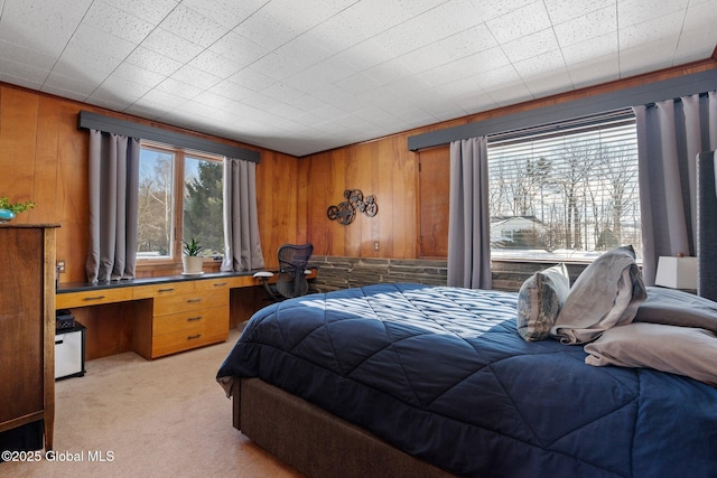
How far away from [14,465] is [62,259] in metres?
1.99

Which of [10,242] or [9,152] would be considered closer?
[10,242]

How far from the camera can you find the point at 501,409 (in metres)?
1.07

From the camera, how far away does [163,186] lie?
395 cm

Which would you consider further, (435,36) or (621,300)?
(435,36)

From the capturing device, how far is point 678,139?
2.54m

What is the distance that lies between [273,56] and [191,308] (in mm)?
2530

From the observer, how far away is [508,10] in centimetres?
199

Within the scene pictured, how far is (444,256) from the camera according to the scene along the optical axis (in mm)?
3830

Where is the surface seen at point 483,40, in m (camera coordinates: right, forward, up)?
(0.83, 2.28, 1.31)

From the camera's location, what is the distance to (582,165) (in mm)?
3008

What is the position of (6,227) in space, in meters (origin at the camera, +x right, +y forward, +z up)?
(-1.72, 1.69, 0.05)

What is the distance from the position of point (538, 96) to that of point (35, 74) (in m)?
4.22

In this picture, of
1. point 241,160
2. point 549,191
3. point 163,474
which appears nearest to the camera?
point 163,474

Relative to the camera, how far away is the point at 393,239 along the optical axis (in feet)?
13.9

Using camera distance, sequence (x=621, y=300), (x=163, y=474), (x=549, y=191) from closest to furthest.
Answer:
(x=621, y=300) < (x=163, y=474) < (x=549, y=191)

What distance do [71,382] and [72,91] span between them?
2.47 meters

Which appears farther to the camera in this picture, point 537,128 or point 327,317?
point 537,128

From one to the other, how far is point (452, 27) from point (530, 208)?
1869 mm

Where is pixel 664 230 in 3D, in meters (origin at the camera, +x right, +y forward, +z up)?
(2.27, 2.55, 0.07)

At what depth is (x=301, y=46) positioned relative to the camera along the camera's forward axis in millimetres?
2355

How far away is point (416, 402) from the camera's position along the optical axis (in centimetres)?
125

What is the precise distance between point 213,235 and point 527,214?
11.9ft
